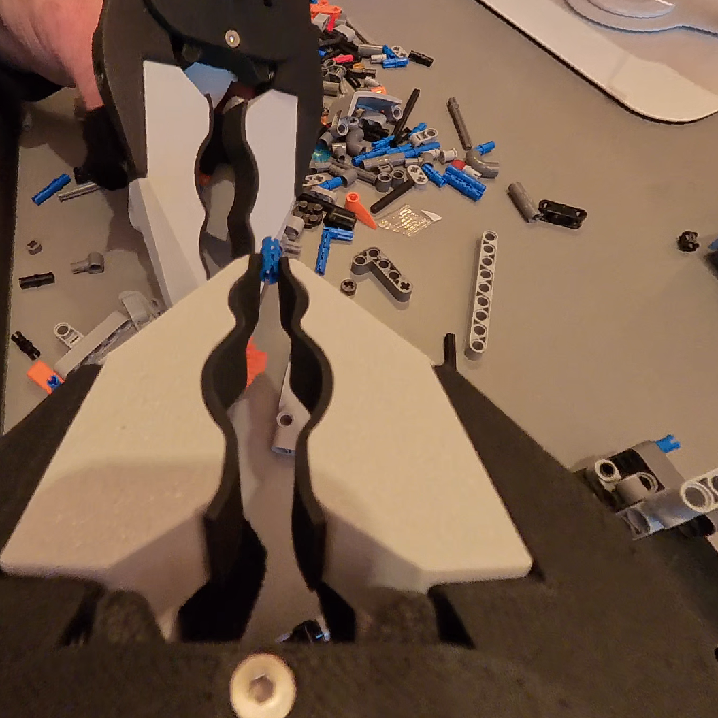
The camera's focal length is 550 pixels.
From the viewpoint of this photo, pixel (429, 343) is 25.8 cm away.
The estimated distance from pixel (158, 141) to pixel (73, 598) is 16.4 cm.
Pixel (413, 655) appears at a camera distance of 5.6 cm.
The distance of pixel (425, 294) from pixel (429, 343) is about 2.7 cm.
